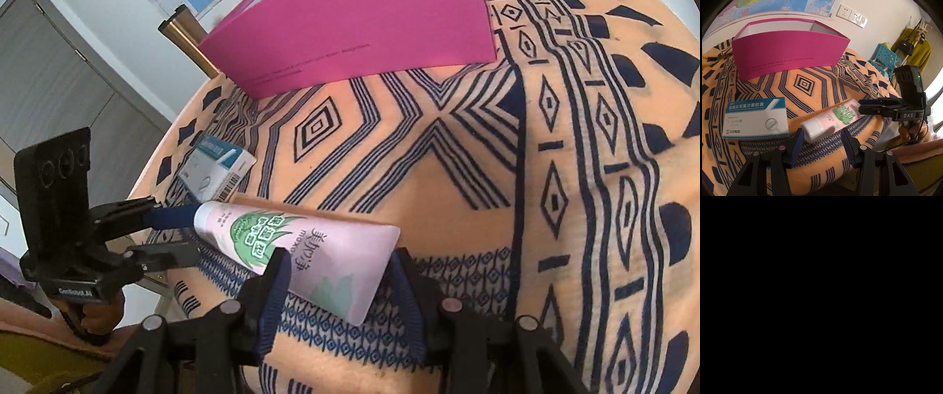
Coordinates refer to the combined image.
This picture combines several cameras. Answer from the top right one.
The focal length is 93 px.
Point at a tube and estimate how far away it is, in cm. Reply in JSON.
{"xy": [830, 119], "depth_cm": 13.6}
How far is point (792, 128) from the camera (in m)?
0.138
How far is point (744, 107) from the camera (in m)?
0.109
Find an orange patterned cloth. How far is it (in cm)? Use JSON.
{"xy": [807, 84], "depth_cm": 20.2}
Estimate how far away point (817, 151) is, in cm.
12.8
